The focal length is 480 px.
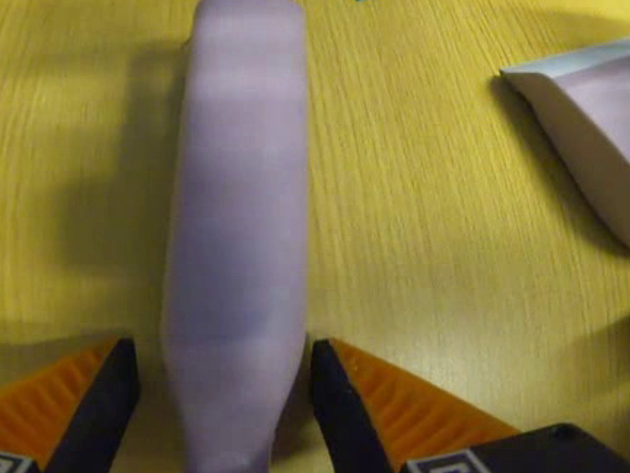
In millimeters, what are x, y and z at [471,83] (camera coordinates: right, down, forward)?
(77, -77, 203)

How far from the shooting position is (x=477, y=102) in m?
0.200

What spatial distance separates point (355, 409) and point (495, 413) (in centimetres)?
9.2

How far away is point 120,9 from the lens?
0.570 ft

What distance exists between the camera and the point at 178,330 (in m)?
0.109

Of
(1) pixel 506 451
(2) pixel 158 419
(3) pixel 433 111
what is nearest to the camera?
(1) pixel 506 451

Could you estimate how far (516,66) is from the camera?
0.205m

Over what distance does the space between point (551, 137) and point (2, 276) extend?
242 mm

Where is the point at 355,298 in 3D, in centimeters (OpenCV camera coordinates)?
(1.5, 2.6, 16.8)

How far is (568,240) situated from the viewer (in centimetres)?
19.2

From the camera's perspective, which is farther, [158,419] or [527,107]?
[527,107]

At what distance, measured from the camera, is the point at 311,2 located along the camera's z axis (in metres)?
0.195

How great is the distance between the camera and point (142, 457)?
0.139 m

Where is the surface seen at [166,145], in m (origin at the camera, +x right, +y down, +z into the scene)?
(-0.055, -0.038, 0.165)

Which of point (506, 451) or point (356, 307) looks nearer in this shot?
point (506, 451)

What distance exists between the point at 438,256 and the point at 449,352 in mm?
43

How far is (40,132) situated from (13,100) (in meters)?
0.024

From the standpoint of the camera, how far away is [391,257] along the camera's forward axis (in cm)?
17.5

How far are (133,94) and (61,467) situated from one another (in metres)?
0.154

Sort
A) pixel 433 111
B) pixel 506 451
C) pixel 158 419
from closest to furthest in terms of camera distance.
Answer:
1. pixel 506 451
2. pixel 158 419
3. pixel 433 111

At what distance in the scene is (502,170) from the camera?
0.194 metres
